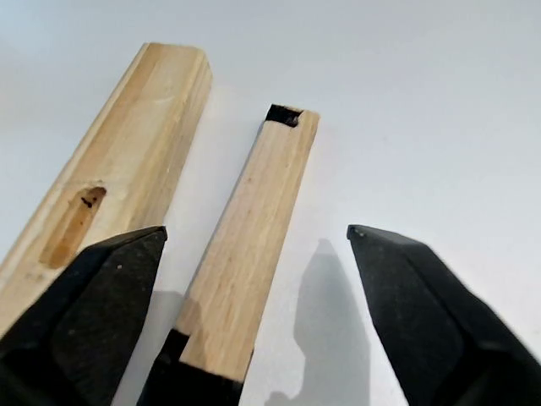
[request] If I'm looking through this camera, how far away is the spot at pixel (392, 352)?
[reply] That's 7.2 cm.
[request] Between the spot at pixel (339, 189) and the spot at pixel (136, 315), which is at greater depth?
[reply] The spot at pixel (339, 189), by depth.
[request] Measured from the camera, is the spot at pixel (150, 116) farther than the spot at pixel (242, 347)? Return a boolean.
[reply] true
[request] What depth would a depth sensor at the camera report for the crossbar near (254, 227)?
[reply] 10.3 cm, roughly.
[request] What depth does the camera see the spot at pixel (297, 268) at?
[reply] The depth is 11.4 cm.
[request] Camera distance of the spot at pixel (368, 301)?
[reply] 8.4 cm.
